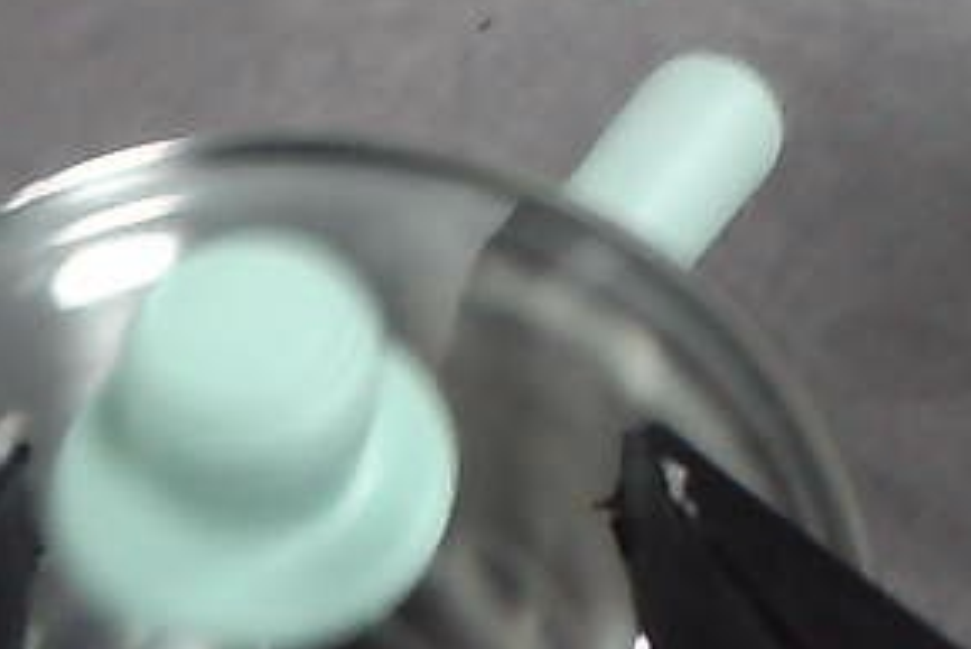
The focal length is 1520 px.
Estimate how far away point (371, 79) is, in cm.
50.5
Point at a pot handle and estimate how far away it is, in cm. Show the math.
Location: (687, 149)
Opposite edges: (625, 103), (746, 200)
Span in pixels = √((746 − 625)² + (200 − 103)²) = 155 px
Actual span ≈ 3.0 cm
Distance = focal length × actual span ÷ span in pixels = 1520 × 3.0 ÷ 155 = 29.4 cm
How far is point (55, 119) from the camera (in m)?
0.493
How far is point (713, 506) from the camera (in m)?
0.104
